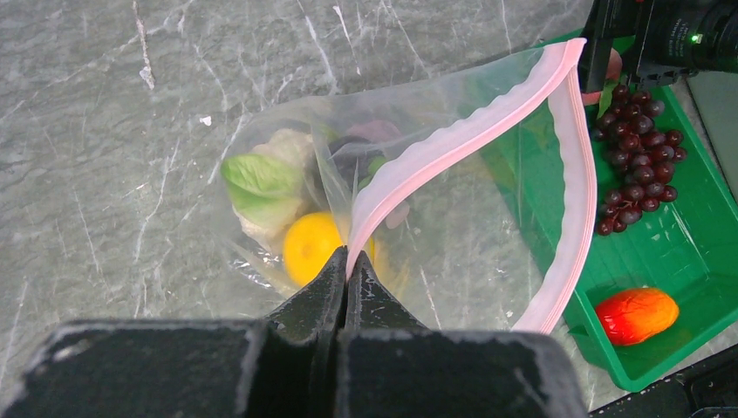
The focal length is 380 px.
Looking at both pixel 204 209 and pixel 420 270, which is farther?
pixel 420 270

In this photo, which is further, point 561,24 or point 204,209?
point 561,24

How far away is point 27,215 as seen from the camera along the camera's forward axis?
0.356 m

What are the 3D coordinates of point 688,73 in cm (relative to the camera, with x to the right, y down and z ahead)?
(32.1, -13.6, 37.5)

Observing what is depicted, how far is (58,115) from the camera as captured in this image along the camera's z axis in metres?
0.377

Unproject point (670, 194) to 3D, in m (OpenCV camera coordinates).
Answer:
(0.349, -0.017, 0.432)

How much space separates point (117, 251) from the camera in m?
0.365

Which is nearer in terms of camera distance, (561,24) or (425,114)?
(425,114)

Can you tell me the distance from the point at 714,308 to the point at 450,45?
44.0 cm

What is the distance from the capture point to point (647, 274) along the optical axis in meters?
0.468

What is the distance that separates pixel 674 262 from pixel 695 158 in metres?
0.133

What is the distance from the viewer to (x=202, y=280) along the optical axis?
375mm

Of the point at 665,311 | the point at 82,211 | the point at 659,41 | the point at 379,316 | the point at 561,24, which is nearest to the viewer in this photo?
the point at 379,316

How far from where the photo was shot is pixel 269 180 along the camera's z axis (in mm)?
298

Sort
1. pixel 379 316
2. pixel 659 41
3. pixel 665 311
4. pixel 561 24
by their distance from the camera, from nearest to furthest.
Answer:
pixel 379 316 < pixel 659 41 < pixel 665 311 < pixel 561 24

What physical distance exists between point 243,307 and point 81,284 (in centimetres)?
15.3

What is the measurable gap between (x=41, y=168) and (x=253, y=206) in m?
0.242

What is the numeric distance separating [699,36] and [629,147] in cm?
14.6

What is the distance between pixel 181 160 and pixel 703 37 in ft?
1.588

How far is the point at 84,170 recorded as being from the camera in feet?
1.221

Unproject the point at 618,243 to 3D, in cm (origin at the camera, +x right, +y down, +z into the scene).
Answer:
(31.1, 4.4, 46.6)

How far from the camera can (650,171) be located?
42.3 centimetres

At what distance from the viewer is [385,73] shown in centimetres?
45.2
